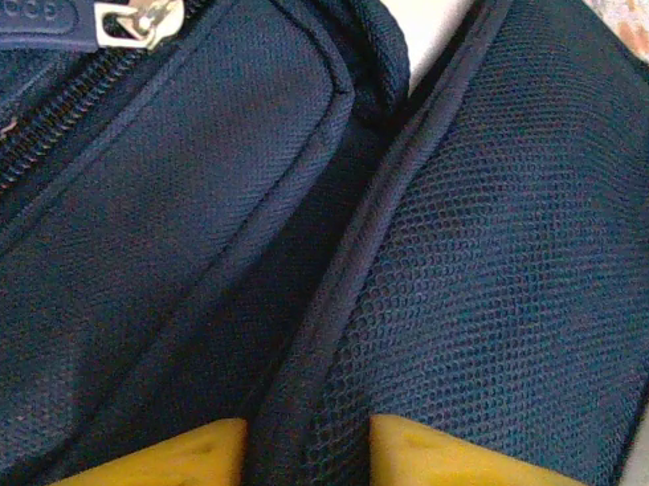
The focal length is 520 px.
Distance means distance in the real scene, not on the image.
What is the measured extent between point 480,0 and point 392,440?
0.15 metres

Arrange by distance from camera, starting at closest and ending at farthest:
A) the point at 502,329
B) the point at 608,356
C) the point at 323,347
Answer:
the point at 323,347, the point at 502,329, the point at 608,356

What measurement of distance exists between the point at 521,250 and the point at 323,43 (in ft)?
0.23

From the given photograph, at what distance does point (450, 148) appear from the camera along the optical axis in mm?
120

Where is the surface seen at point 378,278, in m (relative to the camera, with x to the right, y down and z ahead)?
(0.010, 0.007, 0.098)

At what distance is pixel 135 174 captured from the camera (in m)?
0.10

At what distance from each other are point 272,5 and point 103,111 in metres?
0.05

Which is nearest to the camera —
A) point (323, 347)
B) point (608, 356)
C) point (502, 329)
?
point (323, 347)

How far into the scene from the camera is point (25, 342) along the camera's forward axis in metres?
0.09

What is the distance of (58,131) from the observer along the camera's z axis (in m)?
0.10

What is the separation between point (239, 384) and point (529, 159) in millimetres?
88

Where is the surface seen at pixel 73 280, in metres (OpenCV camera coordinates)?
(-0.046, 0.007, 0.092)

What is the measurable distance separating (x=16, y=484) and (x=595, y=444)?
0.13 metres

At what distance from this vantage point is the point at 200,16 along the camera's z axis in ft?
0.38

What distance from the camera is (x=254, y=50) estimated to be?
4.68 inches

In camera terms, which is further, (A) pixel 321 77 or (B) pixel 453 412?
(A) pixel 321 77

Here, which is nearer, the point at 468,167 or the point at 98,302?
the point at 98,302

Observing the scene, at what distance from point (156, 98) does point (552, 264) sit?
100 mm

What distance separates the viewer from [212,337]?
4.08 inches

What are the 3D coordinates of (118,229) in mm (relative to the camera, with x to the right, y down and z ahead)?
(-40, -3, 97)

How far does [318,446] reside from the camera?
0.08 m

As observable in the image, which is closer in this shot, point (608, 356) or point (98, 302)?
point (98, 302)

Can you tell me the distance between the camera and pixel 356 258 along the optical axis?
0.323 ft
